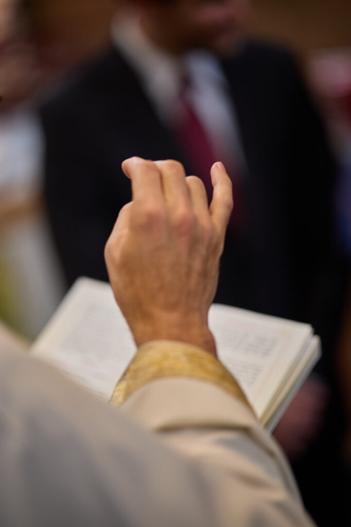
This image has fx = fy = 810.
> From end to end, how long is the open book?
Options: 28 centimetres | 17 centimetres | 82 centimetres | 48 centimetres
28 centimetres
